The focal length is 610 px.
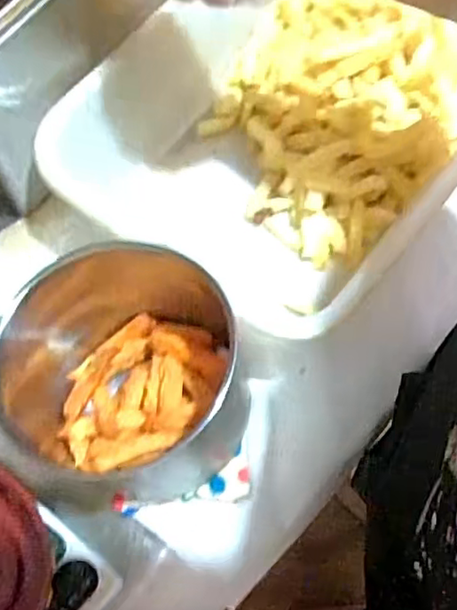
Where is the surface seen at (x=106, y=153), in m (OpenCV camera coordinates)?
(-0.104, -0.122, 0.602)

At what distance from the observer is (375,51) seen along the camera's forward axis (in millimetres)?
607

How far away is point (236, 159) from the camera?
0.652 meters

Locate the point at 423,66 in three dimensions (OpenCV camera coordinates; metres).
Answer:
(0.176, -0.197, 0.595)

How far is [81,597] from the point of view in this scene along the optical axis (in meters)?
0.444

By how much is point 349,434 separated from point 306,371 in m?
0.069

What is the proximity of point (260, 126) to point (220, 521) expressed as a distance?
37.4 centimetres

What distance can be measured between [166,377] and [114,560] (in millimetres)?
155

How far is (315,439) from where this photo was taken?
532mm

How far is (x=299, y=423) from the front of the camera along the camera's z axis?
0.533 meters

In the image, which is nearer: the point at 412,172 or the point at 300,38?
the point at 412,172

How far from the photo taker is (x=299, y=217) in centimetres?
58.4

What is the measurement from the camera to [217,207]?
63.1 cm

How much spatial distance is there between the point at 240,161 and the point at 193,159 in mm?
46

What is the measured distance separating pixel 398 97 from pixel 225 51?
7.21 inches

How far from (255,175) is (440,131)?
181 mm

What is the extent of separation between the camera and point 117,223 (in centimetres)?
59.9

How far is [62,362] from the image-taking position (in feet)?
1.805

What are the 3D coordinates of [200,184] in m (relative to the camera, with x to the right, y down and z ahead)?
(-0.023, -0.103, 0.635)
